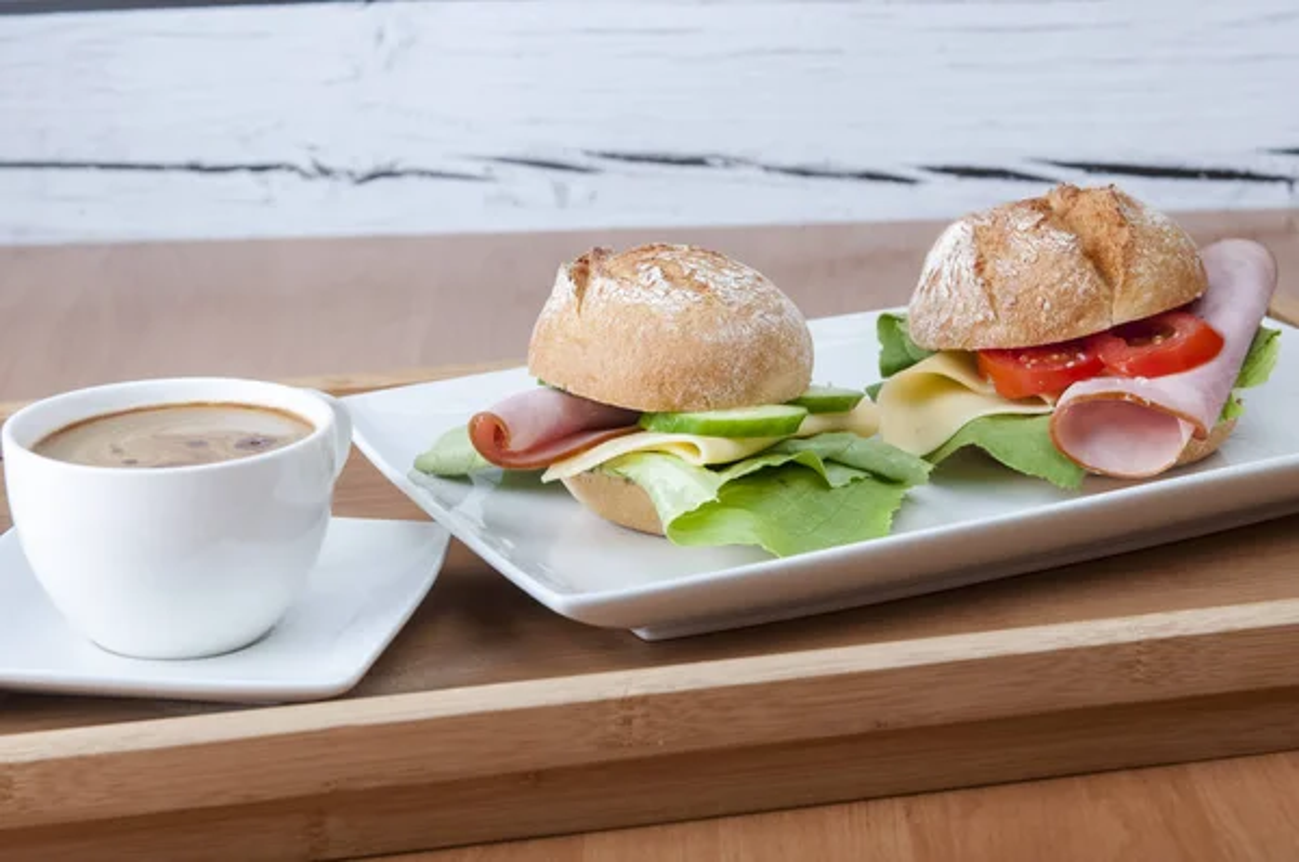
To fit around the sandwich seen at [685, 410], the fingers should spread eight centimetres.
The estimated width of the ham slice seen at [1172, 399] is four centimetres.
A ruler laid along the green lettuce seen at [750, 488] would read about fourteen centimetres.
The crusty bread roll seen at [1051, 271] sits eighty-seven centimetres from the camera.
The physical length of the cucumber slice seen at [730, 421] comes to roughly five centimetres.
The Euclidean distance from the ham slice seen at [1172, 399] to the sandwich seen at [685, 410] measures fifteen centimetres.
